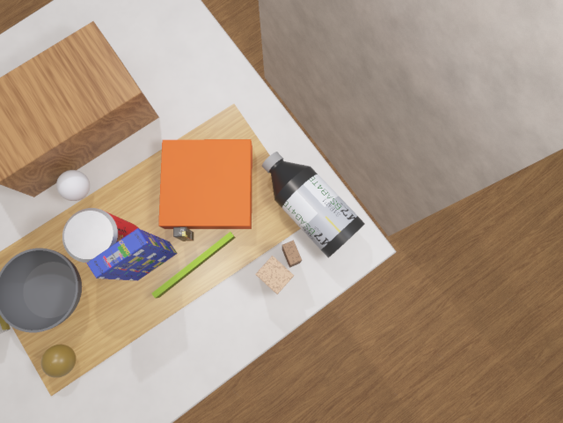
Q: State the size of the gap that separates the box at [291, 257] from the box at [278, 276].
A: 0.6 centimeters.
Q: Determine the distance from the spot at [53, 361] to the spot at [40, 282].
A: 11.8 centimeters.
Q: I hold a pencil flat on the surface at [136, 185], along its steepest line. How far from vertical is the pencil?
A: 90°.
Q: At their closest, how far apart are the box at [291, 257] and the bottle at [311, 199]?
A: 2.2 centimeters.
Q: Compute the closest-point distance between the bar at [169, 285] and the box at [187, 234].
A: 2.5 centimeters.
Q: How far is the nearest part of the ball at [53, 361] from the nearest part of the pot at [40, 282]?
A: 2.4 centimeters.
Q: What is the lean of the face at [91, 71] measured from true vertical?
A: 90°.
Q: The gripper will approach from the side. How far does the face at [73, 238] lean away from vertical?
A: 90°.
